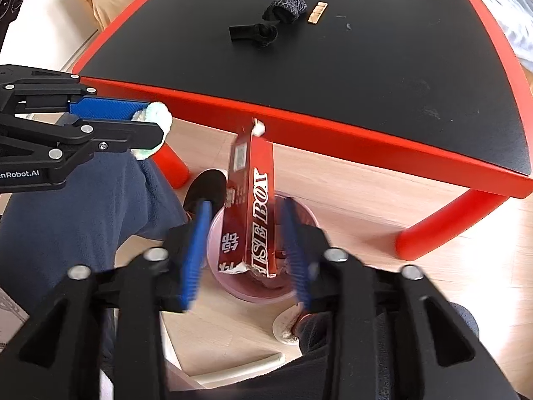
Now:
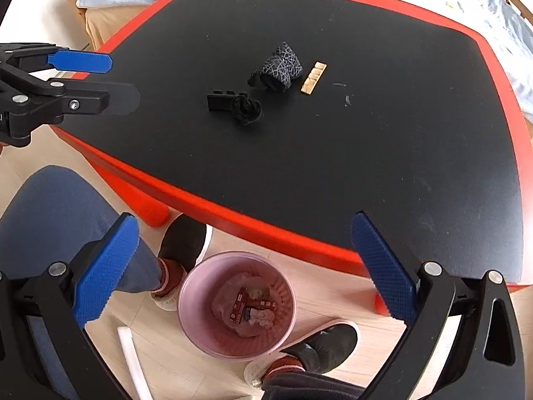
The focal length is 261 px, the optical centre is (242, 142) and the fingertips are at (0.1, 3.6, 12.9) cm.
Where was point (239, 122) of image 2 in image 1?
[259, 44]
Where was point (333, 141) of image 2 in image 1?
[340, 55]
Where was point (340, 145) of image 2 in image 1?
[347, 57]
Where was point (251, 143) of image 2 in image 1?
[270, 61]
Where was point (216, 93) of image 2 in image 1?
[236, 26]
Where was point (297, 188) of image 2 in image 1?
[314, 88]
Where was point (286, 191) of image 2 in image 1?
[305, 91]
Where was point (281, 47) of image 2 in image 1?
out of view
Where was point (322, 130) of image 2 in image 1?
[330, 47]
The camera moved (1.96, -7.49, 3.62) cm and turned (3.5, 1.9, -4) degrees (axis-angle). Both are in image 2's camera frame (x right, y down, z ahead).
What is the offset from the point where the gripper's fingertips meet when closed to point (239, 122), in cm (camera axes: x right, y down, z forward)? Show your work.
Same point in image 1: (259, 44)
Lens distortion: too large to triangulate
Depth: about 26.6 cm
Right of the camera = (x - centre x) * depth / focal length = (239 - 242) * 26.6 / 261 = -0.3 cm
Down from the camera = (y - centre y) * depth / focal length = (122 - 142) * 26.6 / 261 = -2.0 cm
Offset = (right, down, depth) - fingertips = (-0.3, -2.0, 26.6) - (0.1, 3.6, 12.9) = (-0.4, -5.6, 13.7) cm
If I closed now, would that point be between the fingertips? no
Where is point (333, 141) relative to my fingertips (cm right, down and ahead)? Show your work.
Same point in image 1: (340, 55)
Lens distortion: too large to triangulate
Depth: about 24.0 cm
Right of the camera: about 8.7 cm
Down from the camera: about -0.1 cm
Offset = (right, down, depth) - fingertips = (8.7, -0.1, 24.0) - (0.1, 3.6, 12.9) = (8.6, -3.7, 11.1) cm
If I closed now, would that point be between the fingertips? no
